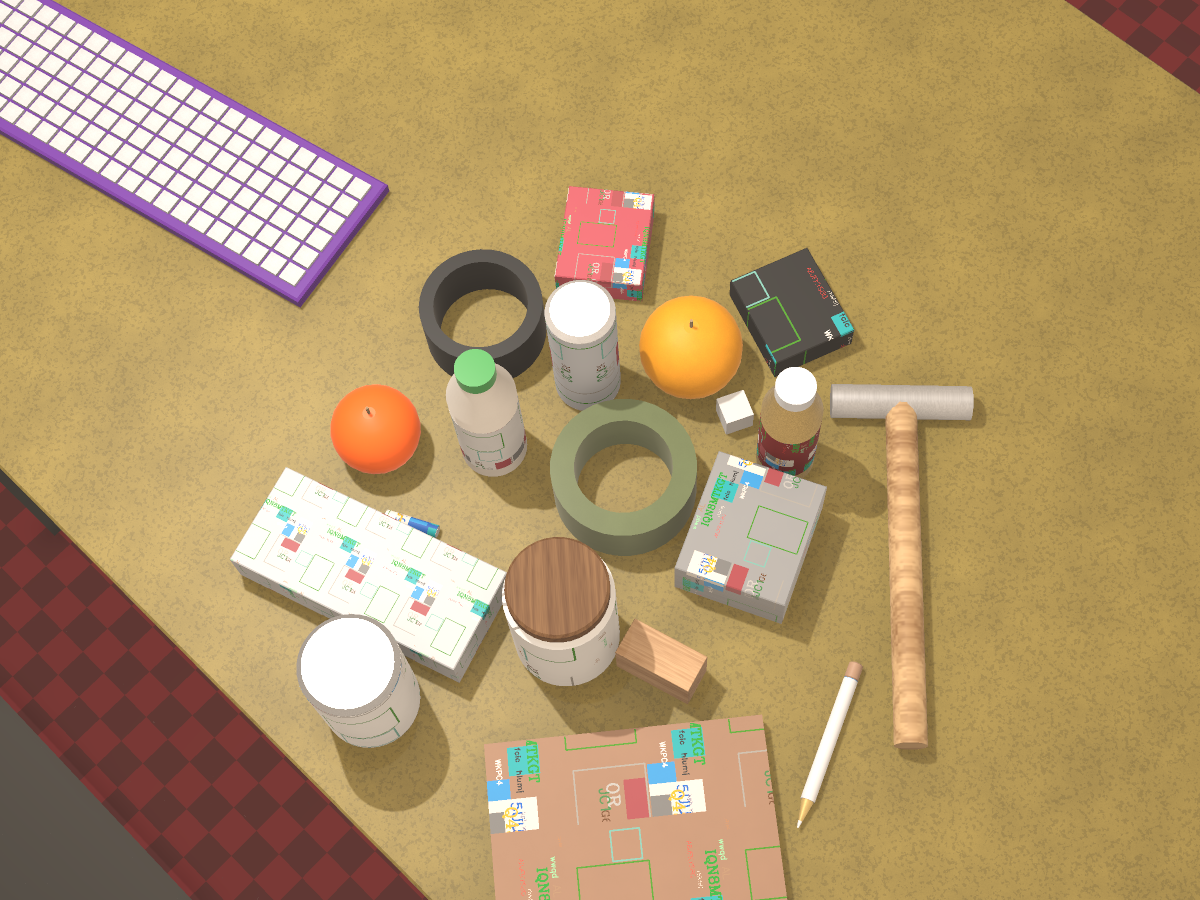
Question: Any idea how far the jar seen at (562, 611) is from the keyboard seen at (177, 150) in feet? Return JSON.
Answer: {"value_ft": 1.9}

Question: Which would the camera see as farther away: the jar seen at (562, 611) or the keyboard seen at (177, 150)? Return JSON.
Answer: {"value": "keyboard"}

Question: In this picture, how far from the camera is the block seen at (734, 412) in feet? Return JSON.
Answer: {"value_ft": 4.5}

